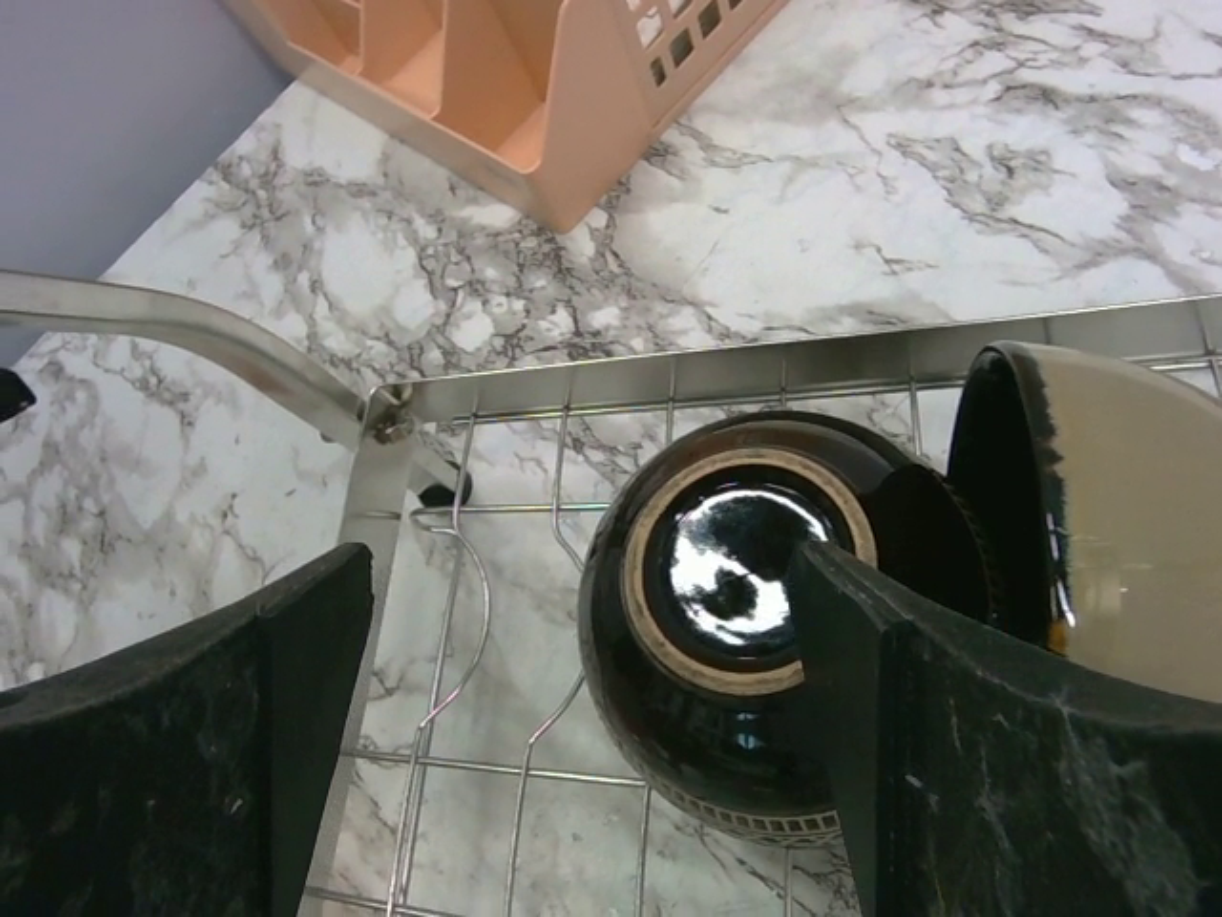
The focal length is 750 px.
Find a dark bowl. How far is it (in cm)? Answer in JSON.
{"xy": [690, 650], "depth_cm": 16.4}
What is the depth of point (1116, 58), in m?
0.305
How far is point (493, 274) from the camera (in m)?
0.374
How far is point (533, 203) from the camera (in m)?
0.359
